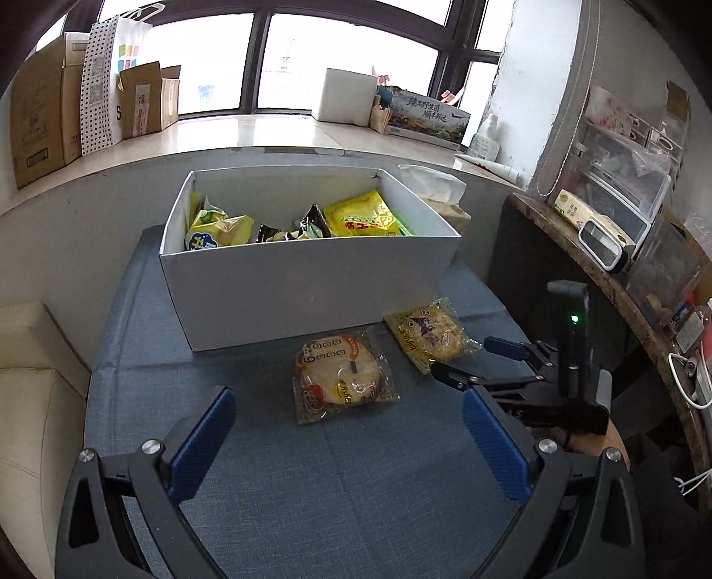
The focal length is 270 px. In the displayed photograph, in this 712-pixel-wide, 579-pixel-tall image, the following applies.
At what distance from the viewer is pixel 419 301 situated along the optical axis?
0.327m

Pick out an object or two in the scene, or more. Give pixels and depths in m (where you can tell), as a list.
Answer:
- white box [307, 285]: 0.241 m
- blue cloth [356, 468]: 0.203 m
- window [267, 58]
- round pastry [343, 381]: 0.241 m

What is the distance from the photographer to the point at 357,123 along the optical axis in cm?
70.4

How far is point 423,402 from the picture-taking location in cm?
26.0

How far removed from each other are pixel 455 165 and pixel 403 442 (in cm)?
60.7

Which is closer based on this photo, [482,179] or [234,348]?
[234,348]

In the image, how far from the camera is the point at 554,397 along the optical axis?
15.4cm

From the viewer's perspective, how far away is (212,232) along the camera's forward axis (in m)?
0.251

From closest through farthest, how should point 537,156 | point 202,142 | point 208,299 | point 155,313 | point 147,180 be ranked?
point 208,299 → point 155,313 → point 147,180 → point 202,142 → point 537,156

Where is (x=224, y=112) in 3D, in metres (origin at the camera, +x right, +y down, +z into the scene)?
(-0.427, -0.660, 0.675)

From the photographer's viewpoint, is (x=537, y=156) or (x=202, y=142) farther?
(x=537, y=156)

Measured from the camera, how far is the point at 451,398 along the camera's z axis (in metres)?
0.268

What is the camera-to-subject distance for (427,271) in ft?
0.950

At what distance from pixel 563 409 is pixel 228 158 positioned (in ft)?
1.736

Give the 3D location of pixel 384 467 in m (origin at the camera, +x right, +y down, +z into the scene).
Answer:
(0.029, 0.137, 0.207)

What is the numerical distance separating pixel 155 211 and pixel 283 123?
414 millimetres

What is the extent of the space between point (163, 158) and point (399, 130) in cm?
65.7

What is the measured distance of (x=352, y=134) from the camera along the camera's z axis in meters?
0.573
